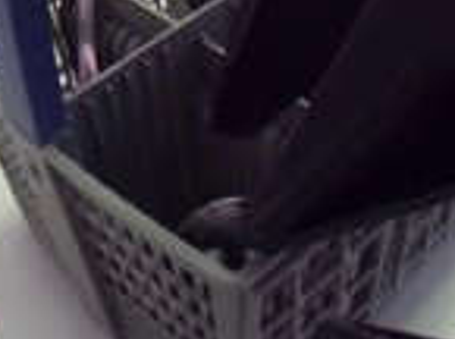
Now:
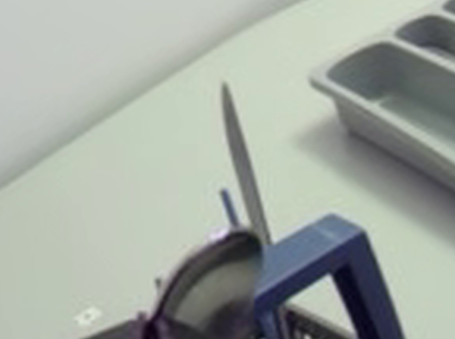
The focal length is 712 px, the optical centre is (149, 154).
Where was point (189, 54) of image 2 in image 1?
out of view
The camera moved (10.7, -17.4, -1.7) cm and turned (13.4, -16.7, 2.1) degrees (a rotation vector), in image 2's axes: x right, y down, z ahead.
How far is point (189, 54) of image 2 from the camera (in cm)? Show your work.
In image 1: out of view, so can't triangulate
Depth ≈ 88.2 cm
